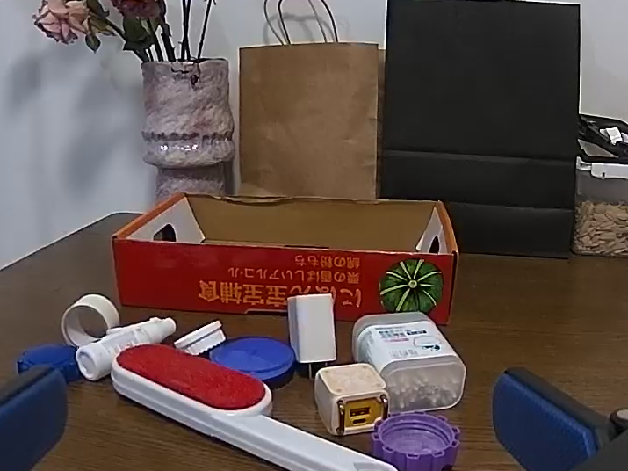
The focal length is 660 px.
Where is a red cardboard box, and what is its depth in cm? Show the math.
Pixel: (209, 256)
Edges: (113, 253), (455, 262)
Size in pixels = sqrt((455 - 113)^2 + (262 - 253)^2) = 342 px
Real size: about 32.6 cm
Depth = focal length * real size / size in pixels = 660 * 32.6 / 342 = 62.9 cm
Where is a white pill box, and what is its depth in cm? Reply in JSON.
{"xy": [419, 366], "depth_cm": 43.4}
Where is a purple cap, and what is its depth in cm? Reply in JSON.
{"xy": [414, 442], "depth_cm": 37.4}
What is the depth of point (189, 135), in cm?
88.6
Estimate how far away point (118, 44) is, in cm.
101.6
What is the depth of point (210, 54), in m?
0.980
